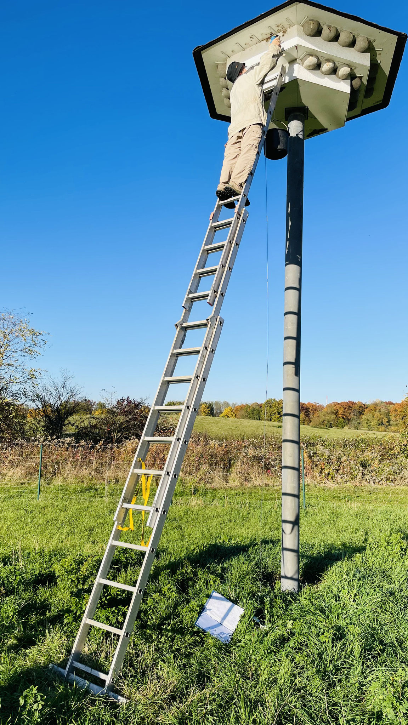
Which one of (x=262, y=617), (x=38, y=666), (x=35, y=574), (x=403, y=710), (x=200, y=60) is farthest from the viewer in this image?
(x=200, y=60)

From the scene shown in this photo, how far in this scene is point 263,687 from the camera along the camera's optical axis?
2.97m

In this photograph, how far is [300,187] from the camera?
522cm

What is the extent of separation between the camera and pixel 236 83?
516 cm

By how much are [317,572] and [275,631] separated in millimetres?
1723

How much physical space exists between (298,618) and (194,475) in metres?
10.1

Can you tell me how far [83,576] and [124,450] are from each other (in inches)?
446

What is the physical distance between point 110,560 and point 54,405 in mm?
17429

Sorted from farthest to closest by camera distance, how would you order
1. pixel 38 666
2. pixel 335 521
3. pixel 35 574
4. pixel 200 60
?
pixel 335 521
pixel 200 60
pixel 35 574
pixel 38 666

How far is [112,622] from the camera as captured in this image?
3660 millimetres

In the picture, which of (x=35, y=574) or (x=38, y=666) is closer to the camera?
(x=38, y=666)

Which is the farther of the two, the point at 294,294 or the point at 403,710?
the point at 294,294

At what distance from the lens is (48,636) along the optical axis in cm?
370

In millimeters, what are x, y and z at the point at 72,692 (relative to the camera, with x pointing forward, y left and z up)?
(2908, 868, -2179)

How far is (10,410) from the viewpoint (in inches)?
741

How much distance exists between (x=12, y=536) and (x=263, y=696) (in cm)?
537

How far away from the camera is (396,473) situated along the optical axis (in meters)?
16.1

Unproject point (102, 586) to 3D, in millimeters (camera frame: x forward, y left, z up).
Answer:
(3490, 806, -1771)

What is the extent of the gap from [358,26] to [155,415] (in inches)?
189

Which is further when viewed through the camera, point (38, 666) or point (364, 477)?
point (364, 477)

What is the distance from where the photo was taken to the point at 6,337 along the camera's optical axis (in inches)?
781

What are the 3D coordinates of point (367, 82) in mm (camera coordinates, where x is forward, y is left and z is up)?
(5555, -2064, 3528)

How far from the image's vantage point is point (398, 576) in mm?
4520
